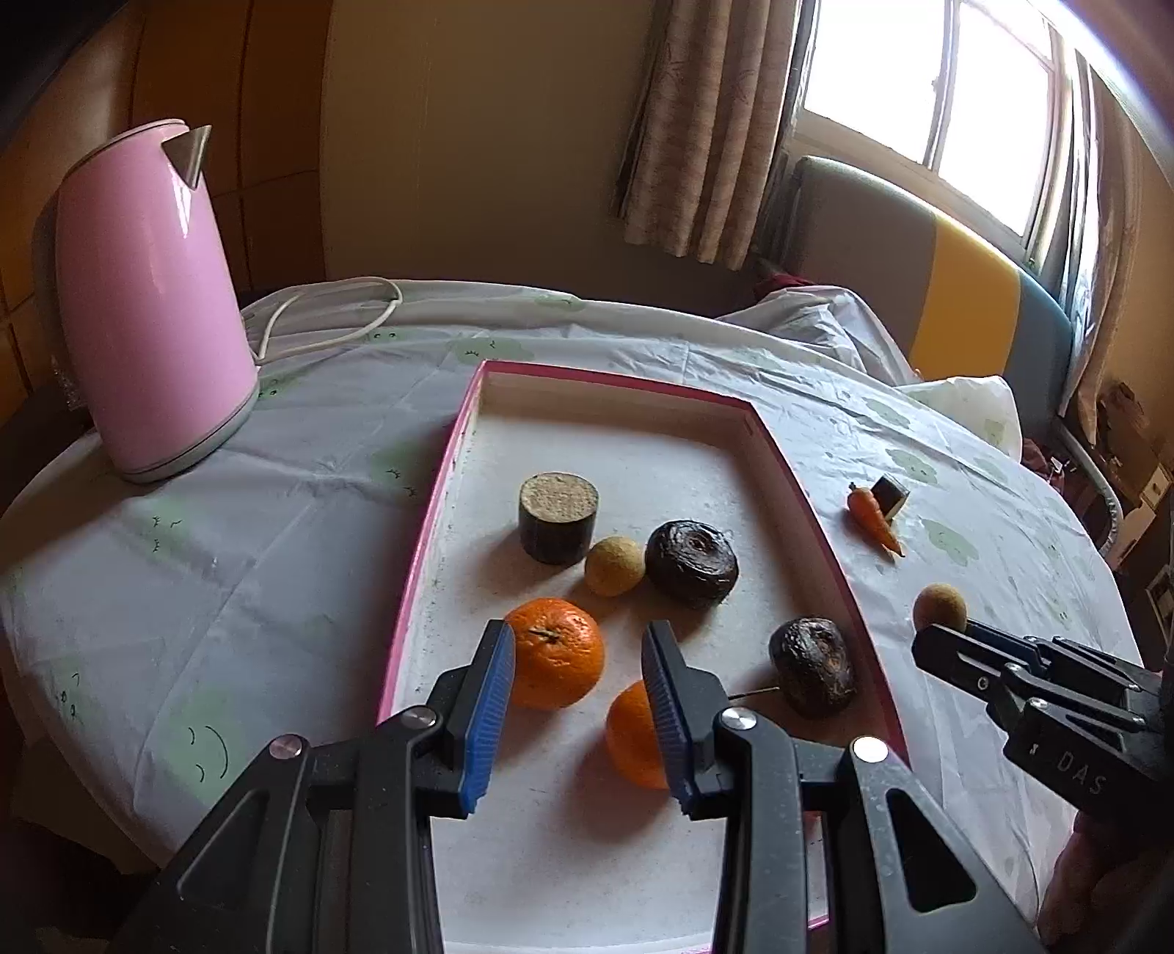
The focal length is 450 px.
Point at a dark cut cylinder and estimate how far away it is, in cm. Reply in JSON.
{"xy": [556, 505], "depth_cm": 19.3}
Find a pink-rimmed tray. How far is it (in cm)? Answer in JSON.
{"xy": [569, 856], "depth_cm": 11.7}
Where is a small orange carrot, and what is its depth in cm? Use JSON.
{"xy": [862, 505], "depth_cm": 26.2}
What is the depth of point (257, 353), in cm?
32.8
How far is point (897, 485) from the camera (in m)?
0.262
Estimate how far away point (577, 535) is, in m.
0.193
